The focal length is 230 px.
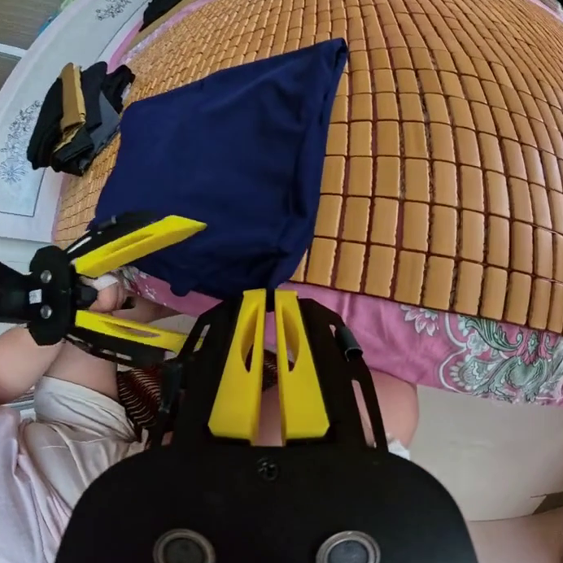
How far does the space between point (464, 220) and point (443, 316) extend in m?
0.083

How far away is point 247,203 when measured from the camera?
226 millimetres

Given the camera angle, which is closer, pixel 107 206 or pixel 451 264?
pixel 451 264

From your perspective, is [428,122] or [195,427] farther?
[428,122]

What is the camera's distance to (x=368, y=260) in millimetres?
189

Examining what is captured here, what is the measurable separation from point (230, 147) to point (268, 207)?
0.100 meters

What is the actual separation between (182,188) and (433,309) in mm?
310

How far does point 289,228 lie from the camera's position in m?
0.204

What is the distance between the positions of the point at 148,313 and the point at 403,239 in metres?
0.654

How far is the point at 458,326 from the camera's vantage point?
156 mm

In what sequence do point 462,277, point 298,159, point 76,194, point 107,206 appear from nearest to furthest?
point 462,277 → point 298,159 → point 107,206 → point 76,194

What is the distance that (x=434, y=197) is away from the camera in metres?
0.166

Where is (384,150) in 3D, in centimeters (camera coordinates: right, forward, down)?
(9.8, 18.6, -12.3)

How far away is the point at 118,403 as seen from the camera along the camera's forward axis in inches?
14.82

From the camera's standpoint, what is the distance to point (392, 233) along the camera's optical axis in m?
0.181

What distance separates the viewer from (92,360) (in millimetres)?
348

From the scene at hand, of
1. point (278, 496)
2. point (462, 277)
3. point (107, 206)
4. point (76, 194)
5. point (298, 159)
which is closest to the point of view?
point (278, 496)

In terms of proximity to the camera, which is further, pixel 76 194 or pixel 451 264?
pixel 76 194

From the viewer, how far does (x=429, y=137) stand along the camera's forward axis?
165mm

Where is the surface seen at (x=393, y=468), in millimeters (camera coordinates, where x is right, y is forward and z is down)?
(28, 41, 45)

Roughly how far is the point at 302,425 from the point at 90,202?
2.394 ft

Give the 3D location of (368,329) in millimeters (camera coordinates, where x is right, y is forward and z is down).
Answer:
(79, 196, 43)

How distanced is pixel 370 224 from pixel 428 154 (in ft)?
0.299
